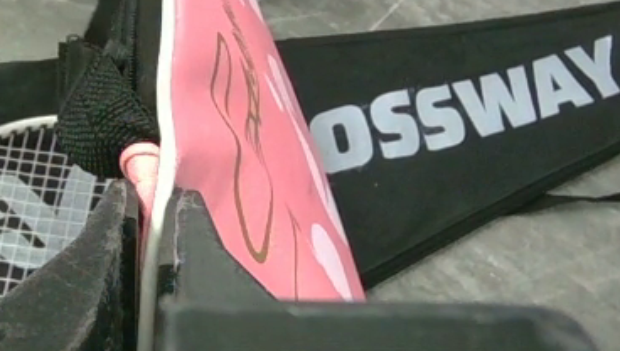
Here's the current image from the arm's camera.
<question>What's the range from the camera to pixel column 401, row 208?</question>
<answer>485mm</answer>
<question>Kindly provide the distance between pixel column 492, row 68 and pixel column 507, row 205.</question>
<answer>128mm</answer>
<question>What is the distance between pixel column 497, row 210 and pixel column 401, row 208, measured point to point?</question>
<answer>67mm</answer>
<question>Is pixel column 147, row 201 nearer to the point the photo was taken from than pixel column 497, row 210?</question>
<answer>Yes</answer>
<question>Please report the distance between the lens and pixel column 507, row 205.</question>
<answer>510mm</answer>
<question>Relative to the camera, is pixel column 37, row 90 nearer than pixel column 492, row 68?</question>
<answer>Yes</answer>
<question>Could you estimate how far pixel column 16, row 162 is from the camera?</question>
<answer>424mm</answer>
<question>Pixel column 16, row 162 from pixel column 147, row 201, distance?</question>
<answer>328mm</answer>
